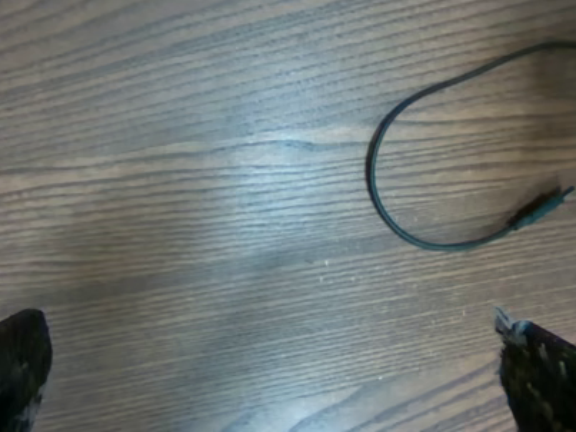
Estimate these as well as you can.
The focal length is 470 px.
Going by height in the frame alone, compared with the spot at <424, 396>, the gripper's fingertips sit higher.
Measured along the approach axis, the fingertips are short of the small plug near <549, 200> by 8 in.
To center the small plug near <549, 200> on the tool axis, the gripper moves 7 in to the right and 3 in down.
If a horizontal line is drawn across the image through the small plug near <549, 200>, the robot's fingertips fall below it.
